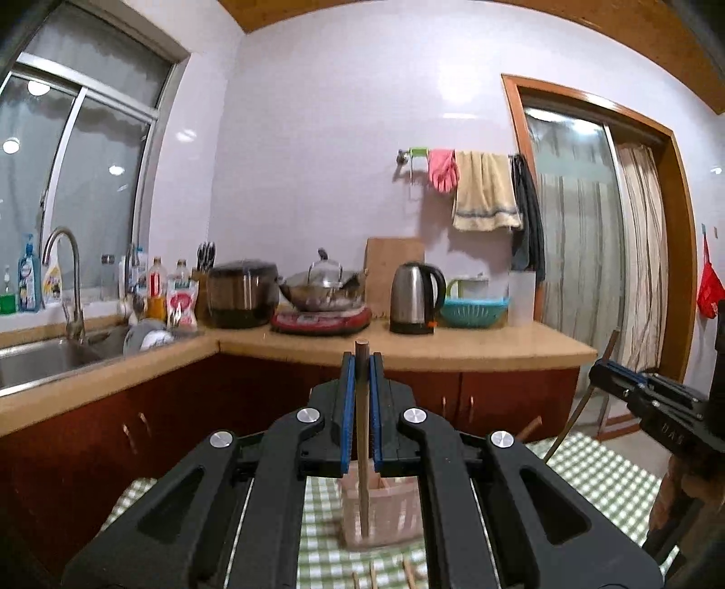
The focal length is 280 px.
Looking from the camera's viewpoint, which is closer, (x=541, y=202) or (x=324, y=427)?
(x=324, y=427)

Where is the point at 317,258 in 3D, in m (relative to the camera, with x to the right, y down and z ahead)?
(-0.216, -0.161, 1.321)

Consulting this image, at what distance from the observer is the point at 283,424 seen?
0.070 meters

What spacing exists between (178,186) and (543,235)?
1.797m

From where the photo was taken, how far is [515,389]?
0.635 metres

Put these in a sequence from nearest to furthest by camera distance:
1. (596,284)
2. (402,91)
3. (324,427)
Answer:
(324,427) < (402,91) < (596,284)

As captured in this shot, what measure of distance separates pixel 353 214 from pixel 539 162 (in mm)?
1179

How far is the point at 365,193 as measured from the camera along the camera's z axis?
1.258 m

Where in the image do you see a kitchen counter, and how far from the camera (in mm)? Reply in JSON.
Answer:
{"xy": [453, 349], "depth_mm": 714}

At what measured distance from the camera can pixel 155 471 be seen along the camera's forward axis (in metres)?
0.448

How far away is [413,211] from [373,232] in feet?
0.679

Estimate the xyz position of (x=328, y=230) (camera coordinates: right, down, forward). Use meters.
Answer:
(-0.165, -0.294, 1.303)

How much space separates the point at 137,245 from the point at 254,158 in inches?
31.54

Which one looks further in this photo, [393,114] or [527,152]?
[393,114]

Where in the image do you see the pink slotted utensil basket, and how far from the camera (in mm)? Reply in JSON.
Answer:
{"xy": [381, 517], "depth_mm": 268}

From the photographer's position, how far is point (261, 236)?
137.8cm

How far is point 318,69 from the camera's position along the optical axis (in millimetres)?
1263

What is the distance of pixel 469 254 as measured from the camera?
118.0 centimetres

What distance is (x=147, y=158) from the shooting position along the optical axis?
100.9 cm

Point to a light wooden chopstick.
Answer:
(363, 453)
